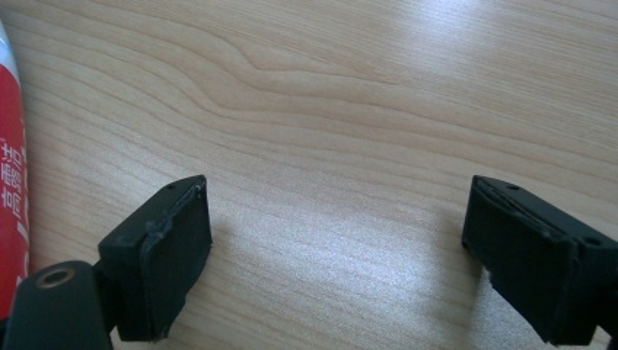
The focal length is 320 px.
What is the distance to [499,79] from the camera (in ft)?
0.45

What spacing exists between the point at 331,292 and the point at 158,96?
0.10 meters

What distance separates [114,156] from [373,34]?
0.12m

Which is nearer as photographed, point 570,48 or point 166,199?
point 166,199

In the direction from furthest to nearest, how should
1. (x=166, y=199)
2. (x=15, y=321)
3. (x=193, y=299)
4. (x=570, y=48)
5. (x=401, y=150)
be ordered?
(x=570, y=48), (x=401, y=150), (x=193, y=299), (x=166, y=199), (x=15, y=321)

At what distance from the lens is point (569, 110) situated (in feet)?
0.42

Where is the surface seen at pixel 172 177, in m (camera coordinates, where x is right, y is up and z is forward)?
(-0.050, -0.001, 0.115)

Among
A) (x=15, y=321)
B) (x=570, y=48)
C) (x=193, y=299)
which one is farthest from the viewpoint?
(x=570, y=48)

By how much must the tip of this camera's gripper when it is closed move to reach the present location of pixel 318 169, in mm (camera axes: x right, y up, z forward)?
(-5, 8, 4)

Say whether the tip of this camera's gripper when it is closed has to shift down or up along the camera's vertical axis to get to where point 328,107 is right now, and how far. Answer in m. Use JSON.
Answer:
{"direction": "up", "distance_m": 0.034}

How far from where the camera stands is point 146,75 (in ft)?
0.46

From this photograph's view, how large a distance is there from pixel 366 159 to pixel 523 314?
0.07 meters

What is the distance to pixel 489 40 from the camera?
0.15 m

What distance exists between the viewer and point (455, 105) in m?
0.13

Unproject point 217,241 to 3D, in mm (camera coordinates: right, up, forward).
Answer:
(-30, -22, 104)

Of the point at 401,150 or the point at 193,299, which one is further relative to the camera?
the point at 401,150

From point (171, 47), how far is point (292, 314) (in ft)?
0.42

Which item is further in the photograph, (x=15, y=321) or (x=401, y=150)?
(x=401, y=150)

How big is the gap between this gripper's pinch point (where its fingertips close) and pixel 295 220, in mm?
17

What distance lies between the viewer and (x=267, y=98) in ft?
0.43

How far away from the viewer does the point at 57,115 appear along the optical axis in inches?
5.07

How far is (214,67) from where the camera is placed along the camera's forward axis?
0.461 ft

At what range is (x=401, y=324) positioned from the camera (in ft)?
0.30

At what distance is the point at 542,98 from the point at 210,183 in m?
0.14

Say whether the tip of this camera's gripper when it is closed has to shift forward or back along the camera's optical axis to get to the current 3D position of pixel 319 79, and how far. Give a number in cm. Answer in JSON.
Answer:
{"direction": "forward", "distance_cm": 2.4}

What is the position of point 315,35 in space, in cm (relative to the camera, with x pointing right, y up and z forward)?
(0.3, 6.6, 15.0)

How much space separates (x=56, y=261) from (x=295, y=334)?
0.08 metres
